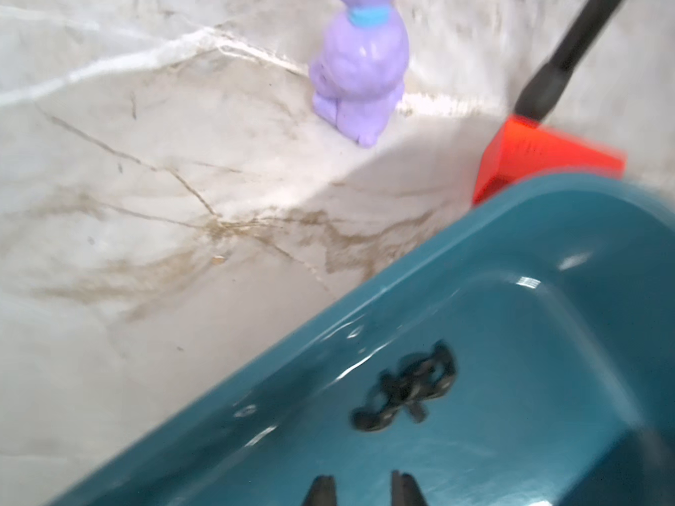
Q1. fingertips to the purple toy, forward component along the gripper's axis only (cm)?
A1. about 8.4 centimeters

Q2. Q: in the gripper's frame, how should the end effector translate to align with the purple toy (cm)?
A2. left 0.3 centimeters, up 10.2 centimeters

